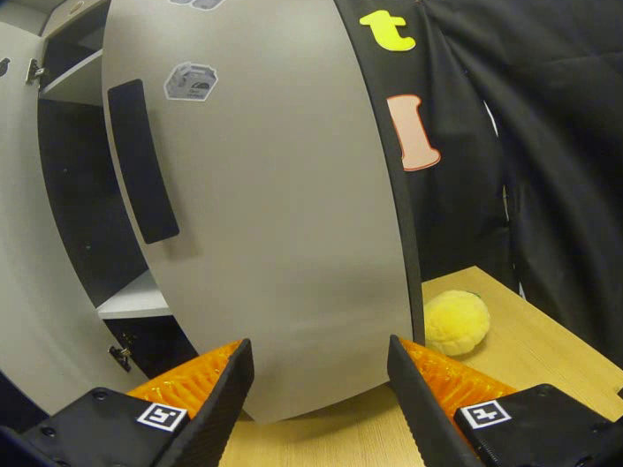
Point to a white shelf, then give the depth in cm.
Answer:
[132,305], 35.3 cm

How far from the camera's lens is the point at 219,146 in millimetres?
209

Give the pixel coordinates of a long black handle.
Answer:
(140, 159)

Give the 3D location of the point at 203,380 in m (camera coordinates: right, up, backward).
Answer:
(-0.046, -0.071, -0.098)

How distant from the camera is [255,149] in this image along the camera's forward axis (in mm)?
219

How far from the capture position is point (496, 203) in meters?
0.90

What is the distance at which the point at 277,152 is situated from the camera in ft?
0.74

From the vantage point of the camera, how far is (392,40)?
2.713 ft

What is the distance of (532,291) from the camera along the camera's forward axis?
77.0 cm

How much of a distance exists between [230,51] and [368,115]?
0.14 metres

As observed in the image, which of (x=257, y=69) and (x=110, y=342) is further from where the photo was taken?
(x=110, y=342)

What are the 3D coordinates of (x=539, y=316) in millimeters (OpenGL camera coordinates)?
(549, -235, -488)

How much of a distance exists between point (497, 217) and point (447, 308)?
64.0cm

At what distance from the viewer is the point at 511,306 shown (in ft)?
1.89

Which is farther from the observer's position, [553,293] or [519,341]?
[553,293]

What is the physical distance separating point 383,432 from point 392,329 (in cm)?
24.9

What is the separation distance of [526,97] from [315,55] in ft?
2.77

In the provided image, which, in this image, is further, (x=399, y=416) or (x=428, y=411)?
(x=399, y=416)

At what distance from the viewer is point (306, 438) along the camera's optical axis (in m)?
0.36
